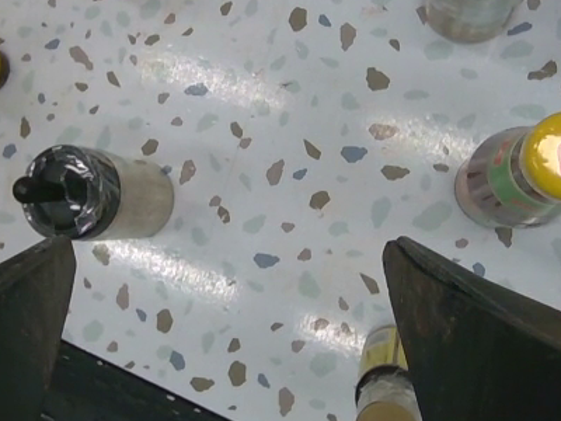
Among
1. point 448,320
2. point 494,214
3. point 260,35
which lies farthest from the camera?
point 260,35

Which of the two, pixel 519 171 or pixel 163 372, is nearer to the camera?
pixel 519 171

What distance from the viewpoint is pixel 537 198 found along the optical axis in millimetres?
230

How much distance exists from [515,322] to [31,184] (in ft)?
0.937

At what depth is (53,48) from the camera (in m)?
0.470

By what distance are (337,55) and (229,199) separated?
5.40 inches

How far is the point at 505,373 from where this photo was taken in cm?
8.7

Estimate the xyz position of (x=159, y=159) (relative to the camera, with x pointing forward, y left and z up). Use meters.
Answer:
(0.445, 0.100, 0.042)

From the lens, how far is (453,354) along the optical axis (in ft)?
0.351

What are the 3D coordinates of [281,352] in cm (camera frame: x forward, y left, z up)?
(41.8, 0.0, -10.5)

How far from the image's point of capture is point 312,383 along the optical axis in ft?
1.356

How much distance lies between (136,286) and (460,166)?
0.263 meters

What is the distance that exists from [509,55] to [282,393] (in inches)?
11.43

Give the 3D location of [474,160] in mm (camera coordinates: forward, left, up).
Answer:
(297, -101, 26)

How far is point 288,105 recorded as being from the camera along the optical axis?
0.422 m

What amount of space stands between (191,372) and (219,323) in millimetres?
45

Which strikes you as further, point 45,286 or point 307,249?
point 307,249

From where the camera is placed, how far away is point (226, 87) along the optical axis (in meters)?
0.433

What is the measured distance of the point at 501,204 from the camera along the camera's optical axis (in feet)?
0.871

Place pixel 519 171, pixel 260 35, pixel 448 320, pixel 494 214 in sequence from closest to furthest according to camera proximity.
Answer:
pixel 448 320 → pixel 519 171 → pixel 494 214 → pixel 260 35

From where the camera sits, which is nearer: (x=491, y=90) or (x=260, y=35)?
(x=491, y=90)

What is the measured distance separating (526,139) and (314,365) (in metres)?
0.254

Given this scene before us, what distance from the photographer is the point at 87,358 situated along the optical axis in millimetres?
452
